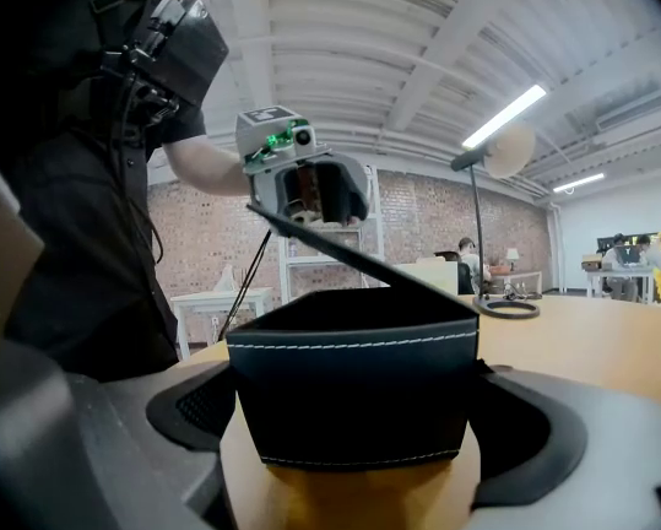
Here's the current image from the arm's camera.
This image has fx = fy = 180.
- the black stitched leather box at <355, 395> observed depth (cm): 7.2
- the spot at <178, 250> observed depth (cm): 218.7
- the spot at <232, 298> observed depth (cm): 141.0
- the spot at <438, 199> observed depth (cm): 259.1
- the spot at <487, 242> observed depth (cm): 263.2
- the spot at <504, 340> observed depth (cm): 15.5
